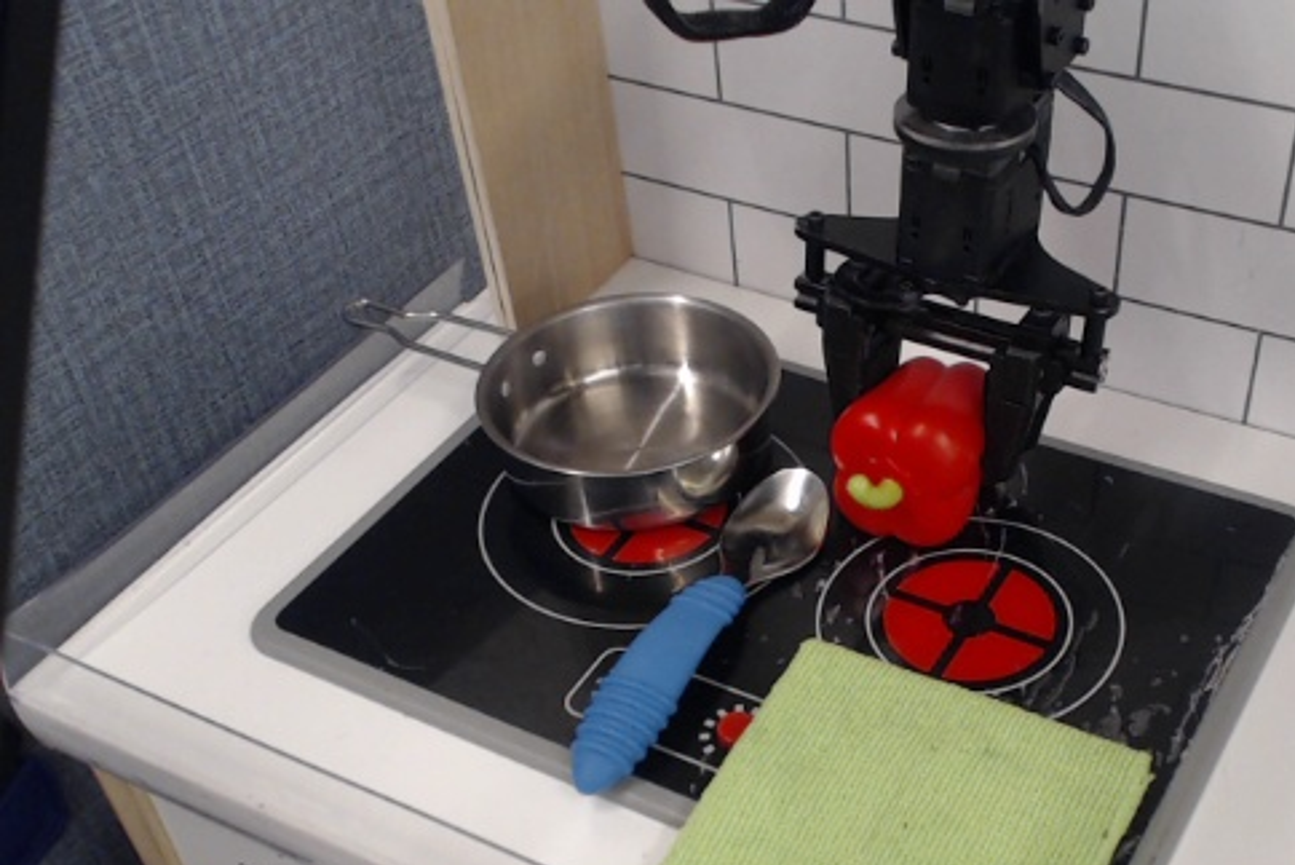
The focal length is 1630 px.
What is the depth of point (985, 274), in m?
0.470
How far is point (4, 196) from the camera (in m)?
0.159
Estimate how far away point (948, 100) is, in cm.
43.8
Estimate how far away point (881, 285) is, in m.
0.504
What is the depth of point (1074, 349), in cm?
48.2
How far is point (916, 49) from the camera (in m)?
0.433
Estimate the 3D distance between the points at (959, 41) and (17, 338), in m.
0.311
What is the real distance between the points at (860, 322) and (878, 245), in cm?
2.4
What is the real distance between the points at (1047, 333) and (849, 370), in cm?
6.6
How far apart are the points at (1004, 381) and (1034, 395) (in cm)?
1.0
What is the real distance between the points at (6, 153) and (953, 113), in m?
0.317
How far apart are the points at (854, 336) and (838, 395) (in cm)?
2.4
